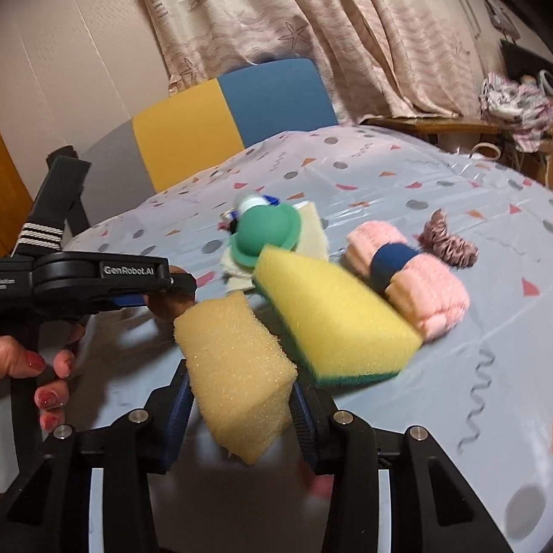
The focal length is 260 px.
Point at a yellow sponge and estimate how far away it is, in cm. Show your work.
Pixel: (242, 377)
Edges: (197, 399), (282, 351)
Size in pixels = √((282 − 197)² + (399 − 351)²) = 98 px
Physical size ≈ 4.0 cm
Distance from the camera = focal length × physical size / size in pixels = 260 × 4.0 / 98 = 10.6 cm
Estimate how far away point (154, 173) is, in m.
0.92
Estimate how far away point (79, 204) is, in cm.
105.1
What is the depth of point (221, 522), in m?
0.10
